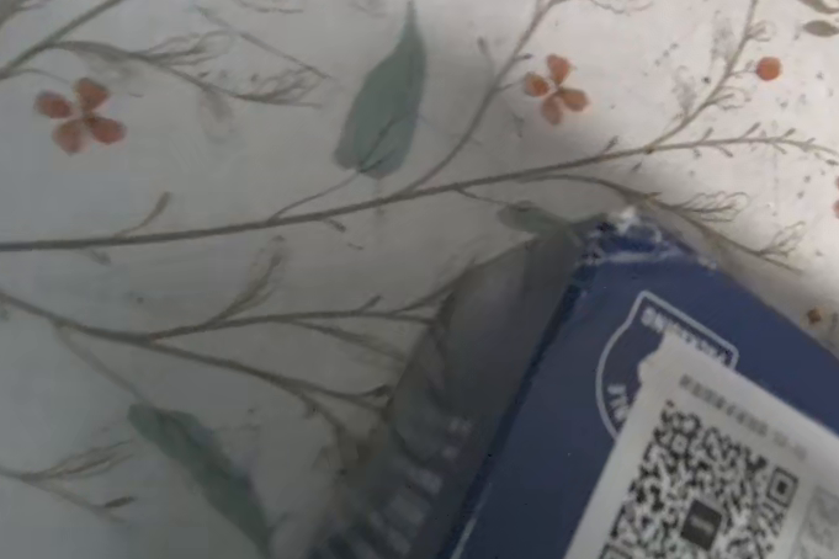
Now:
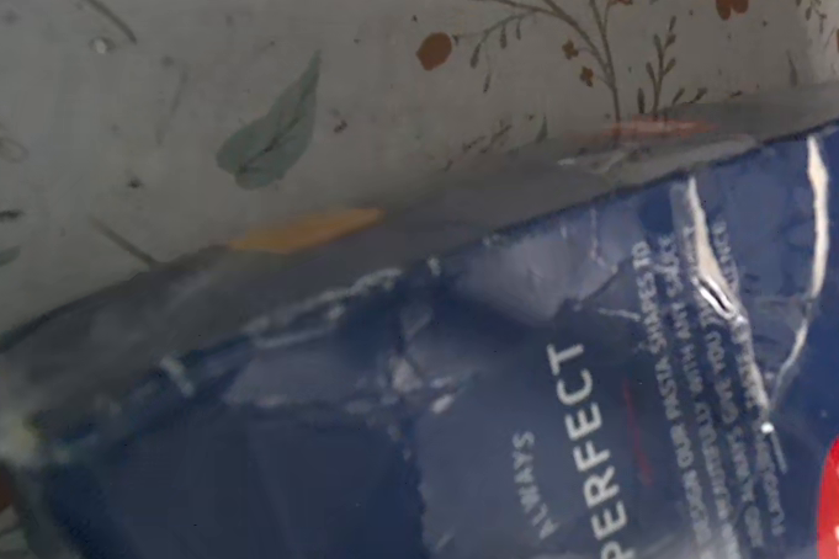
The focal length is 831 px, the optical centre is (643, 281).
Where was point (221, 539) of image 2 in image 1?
moved
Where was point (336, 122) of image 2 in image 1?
out of view
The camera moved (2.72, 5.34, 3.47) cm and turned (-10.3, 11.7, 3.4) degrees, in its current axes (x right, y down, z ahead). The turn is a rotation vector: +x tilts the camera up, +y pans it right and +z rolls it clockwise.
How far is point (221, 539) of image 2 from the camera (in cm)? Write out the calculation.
Match in image 1: it moved, so can't triangulate
Estimated depth: about 8.0 cm
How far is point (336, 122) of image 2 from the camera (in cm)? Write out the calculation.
Match in image 1: out of view, so can't triangulate
Estimated depth: about 15.4 cm
